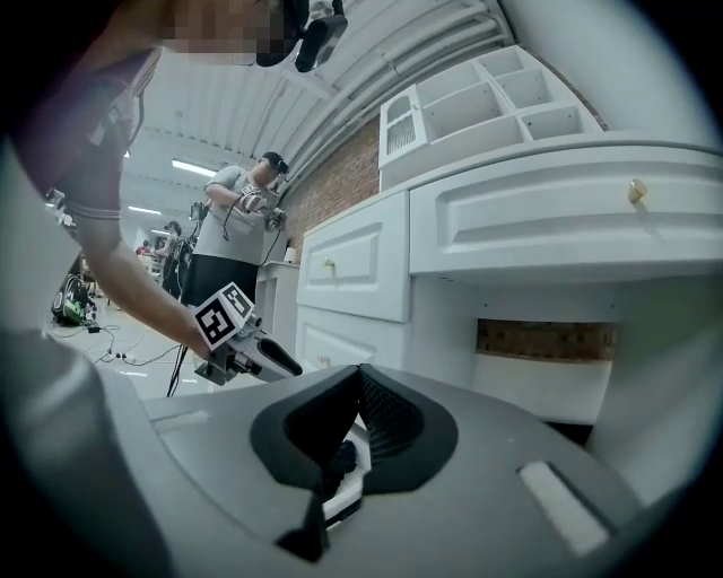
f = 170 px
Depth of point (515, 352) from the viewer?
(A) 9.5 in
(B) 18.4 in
(B) 18.4 in
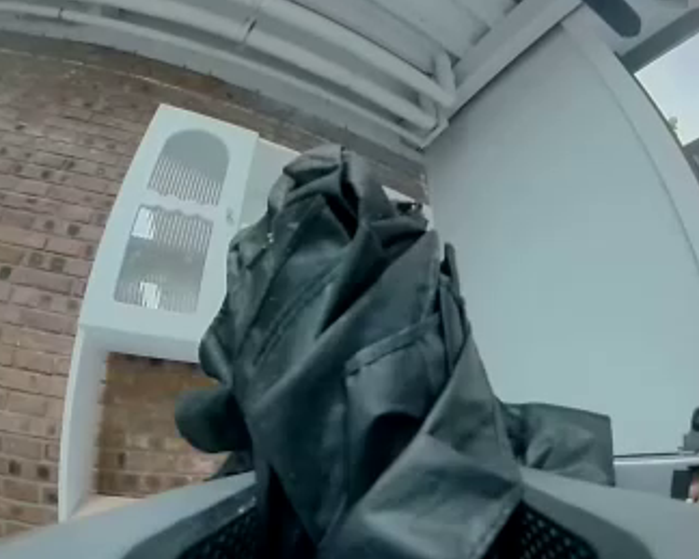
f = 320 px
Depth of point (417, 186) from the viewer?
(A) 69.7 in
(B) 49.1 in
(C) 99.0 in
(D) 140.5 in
(A) 69.7 in
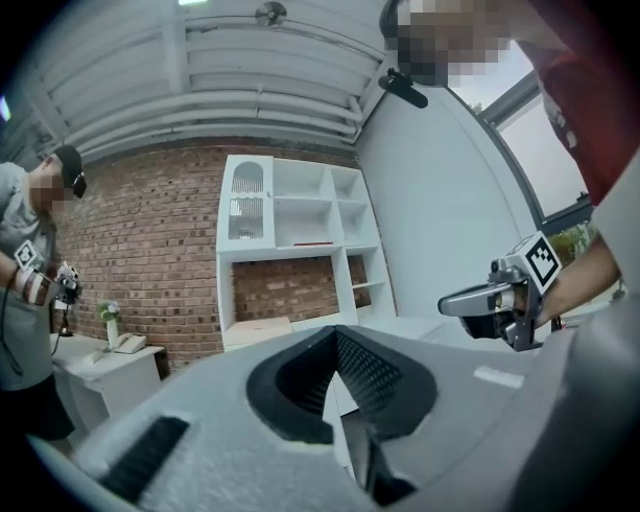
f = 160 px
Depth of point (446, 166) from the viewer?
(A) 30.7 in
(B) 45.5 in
(A) 30.7 in
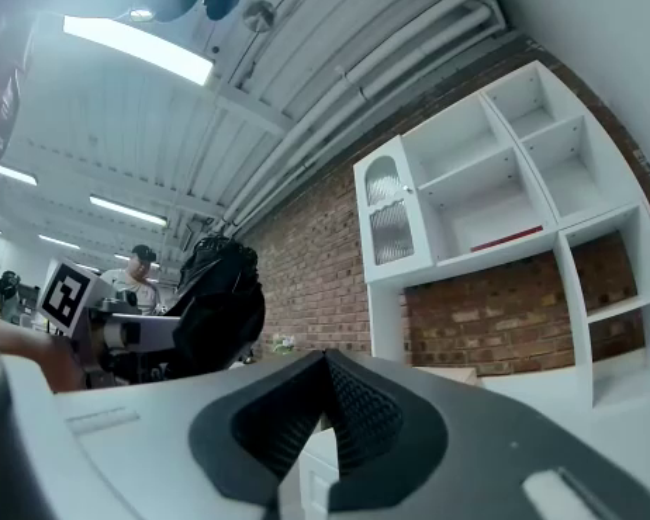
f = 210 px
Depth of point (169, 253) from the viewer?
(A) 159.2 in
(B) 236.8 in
(A) 159.2 in
